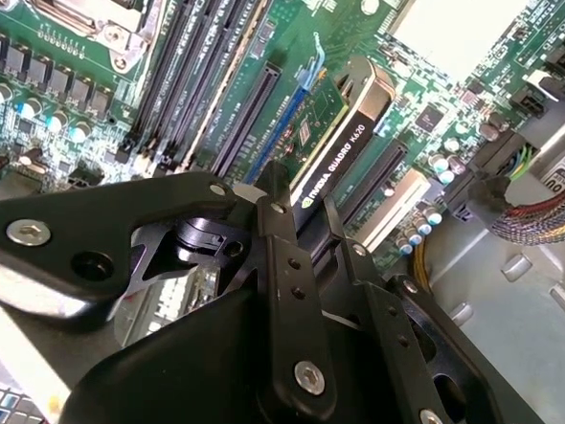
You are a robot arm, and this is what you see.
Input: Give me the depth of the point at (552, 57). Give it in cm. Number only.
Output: 18.6
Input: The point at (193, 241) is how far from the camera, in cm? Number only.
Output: 10.4
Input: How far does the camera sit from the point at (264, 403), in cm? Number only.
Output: 6.1
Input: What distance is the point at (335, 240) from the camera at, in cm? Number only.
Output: 12.7
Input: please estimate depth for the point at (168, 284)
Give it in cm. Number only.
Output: 22.2
